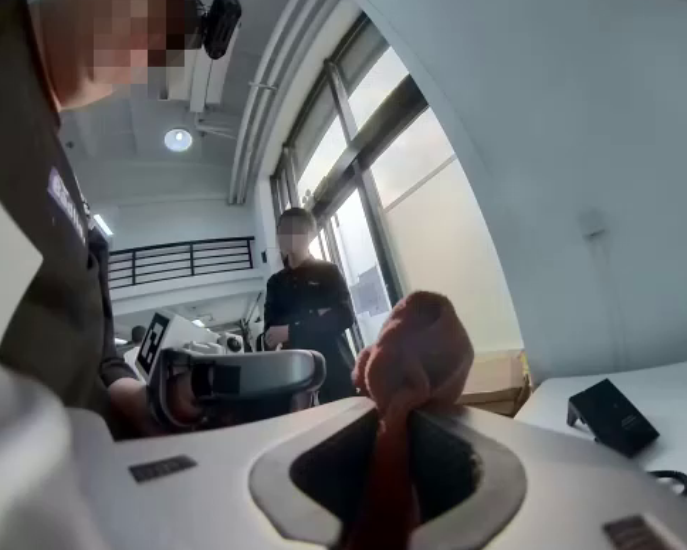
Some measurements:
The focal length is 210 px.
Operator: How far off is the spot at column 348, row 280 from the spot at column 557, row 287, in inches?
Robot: 70.6 in.
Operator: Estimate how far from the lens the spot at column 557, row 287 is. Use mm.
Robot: 502 mm.
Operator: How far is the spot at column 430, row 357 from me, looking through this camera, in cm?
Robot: 9.0 cm.
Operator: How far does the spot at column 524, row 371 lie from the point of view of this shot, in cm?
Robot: 53.8 cm.
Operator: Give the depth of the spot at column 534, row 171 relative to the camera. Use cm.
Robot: 53.0 cm.
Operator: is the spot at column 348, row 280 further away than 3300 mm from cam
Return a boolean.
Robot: False
